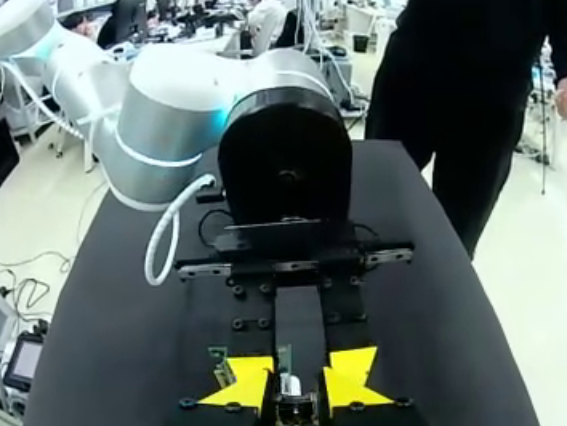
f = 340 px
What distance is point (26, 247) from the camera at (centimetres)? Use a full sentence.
Point (26, 247) sits 171.0 centimetres from the camera.
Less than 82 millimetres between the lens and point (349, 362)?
no
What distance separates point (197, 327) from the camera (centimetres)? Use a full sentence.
From the viewpoint of this photo, point (197, 327) is 42.3 centimetres away.
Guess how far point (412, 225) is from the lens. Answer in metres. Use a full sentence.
Seen from the camera, point (412, 225) lies at a depth of 0.555 metres.
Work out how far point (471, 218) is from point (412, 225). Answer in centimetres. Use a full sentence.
Point (412, 225) lies at a distance from point (471, 218) of about 42.7 centimetres.
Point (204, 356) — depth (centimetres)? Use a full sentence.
Looking through the camera, point (204, 356) is about 39.0 centimetres away.
